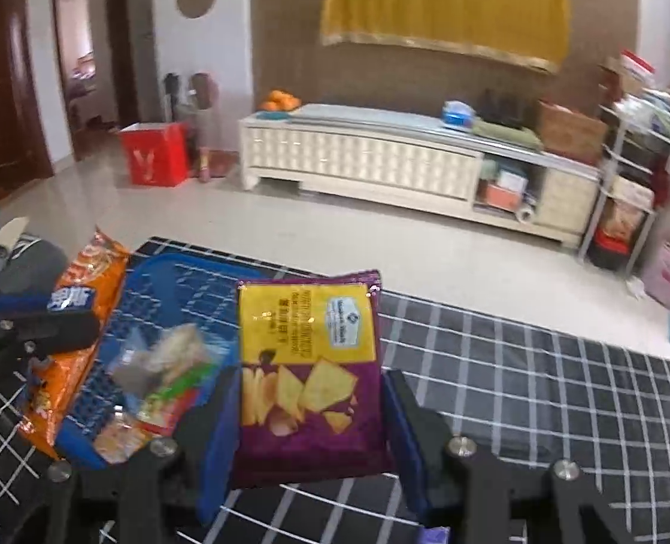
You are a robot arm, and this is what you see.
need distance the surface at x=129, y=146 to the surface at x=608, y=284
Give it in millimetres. They're about 2602 millimetres apart.
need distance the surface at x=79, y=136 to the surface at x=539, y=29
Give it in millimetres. They're about 4288 millimetres apart.
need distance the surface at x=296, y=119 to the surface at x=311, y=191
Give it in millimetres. They're about 397 millimetres apart.
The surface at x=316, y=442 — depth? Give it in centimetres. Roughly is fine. Depth: 10 centimetres.
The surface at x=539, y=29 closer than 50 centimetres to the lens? no
